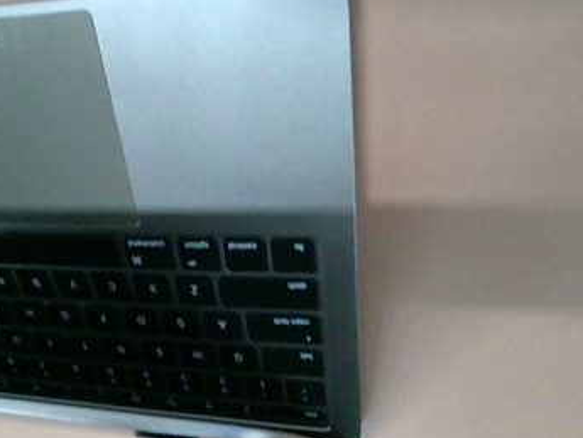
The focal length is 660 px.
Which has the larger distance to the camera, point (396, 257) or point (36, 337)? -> Point (36, 337).
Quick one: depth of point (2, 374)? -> About 321 millimetres.
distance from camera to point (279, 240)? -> About 250 millimetres.
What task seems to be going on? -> Possibly viewing or handling a laptop
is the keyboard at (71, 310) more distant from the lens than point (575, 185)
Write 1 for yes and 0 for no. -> 1
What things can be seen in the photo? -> A silver laptop with black keys and a trackpad is on a plain pinkish-tan surface.
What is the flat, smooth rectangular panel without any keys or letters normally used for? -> It is used to move the pointer and click on things on a screen.
